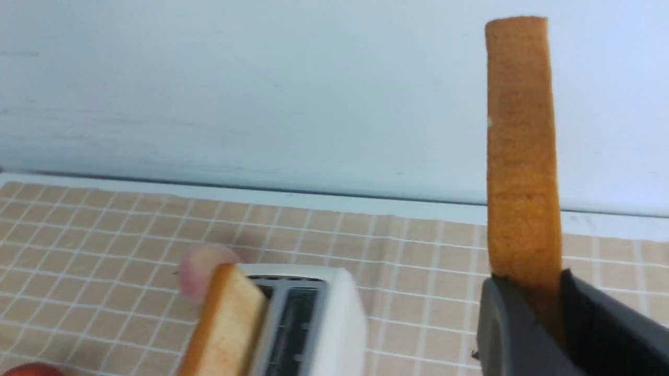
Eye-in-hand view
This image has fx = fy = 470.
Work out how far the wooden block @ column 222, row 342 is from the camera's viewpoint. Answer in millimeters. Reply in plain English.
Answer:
Approximately 375 millimeters.
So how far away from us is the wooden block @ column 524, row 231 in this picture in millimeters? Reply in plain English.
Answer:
Looks like 101 millimeters.
